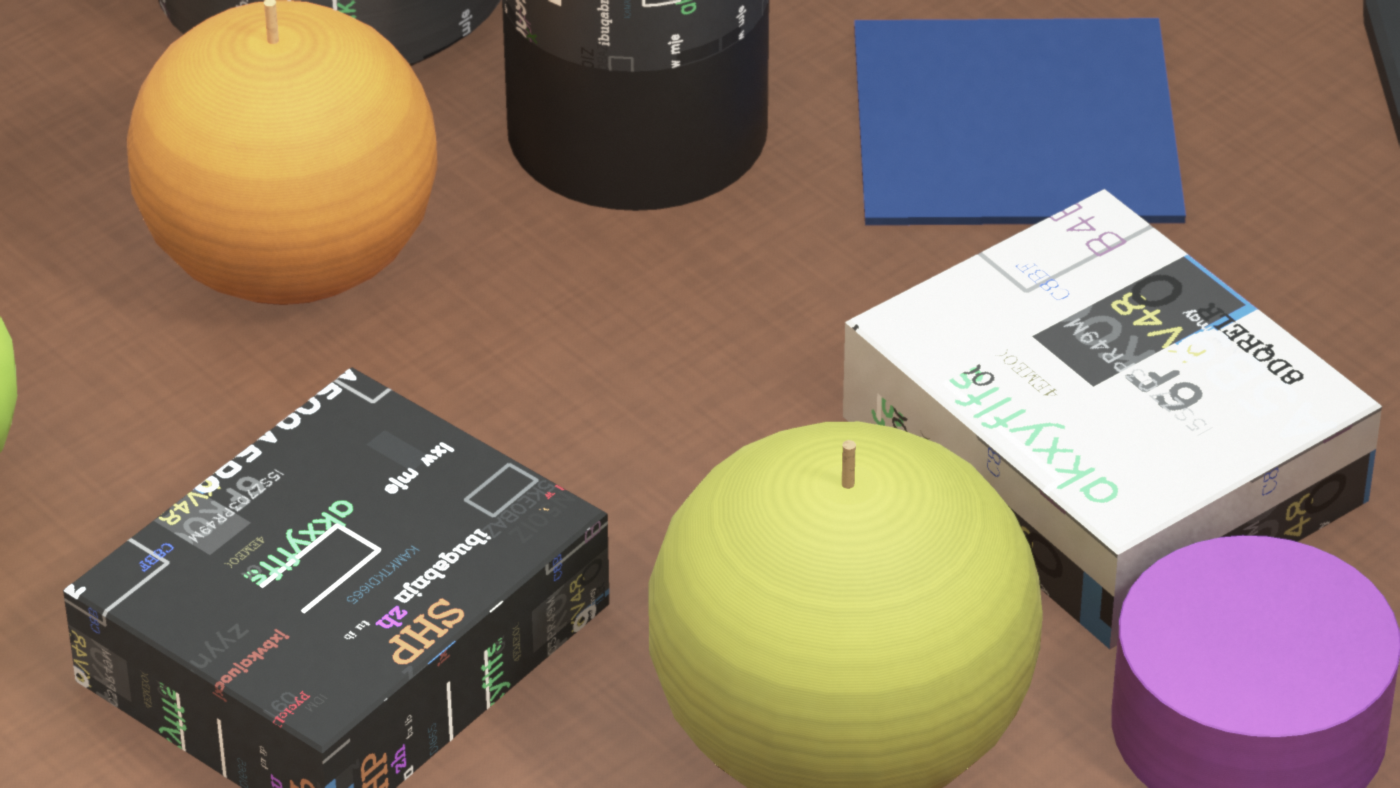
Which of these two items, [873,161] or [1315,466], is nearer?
[1315,466]

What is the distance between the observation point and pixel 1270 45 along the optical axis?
1051 mm

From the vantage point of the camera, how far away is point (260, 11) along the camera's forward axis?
0.963 metres

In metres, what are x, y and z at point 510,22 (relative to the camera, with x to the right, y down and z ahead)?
(-0.042, -0.082, 0.994)

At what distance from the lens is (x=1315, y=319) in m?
0.980

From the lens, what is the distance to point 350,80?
0.950 metres

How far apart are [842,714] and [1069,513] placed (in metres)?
0.088

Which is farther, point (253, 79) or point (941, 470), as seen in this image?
point (253, 79)

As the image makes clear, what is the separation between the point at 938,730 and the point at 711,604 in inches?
1.91

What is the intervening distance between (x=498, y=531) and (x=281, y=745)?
0.066 m

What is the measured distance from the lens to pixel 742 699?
835mm

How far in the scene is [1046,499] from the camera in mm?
900

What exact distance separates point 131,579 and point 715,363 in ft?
0.495

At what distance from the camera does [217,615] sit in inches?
34.45

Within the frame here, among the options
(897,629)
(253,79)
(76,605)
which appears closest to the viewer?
(897,629)

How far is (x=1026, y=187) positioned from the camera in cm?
100.9

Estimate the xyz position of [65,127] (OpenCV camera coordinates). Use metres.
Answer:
(-0.146, -0.061, 1.029)
